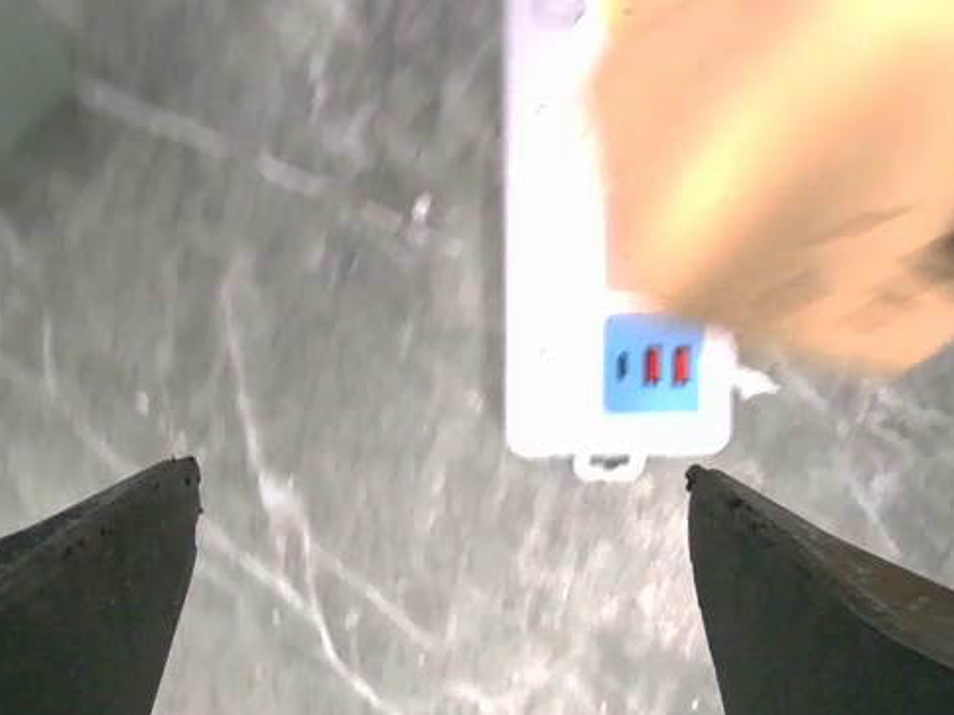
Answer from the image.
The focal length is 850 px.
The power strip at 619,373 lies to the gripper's right.
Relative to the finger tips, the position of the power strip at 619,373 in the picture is higher.
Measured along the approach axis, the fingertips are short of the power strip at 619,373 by 0.109 m.
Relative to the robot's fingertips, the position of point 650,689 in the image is lower.
